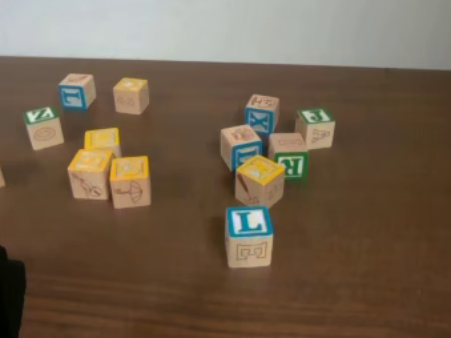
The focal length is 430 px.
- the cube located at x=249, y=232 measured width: 3.2 cm
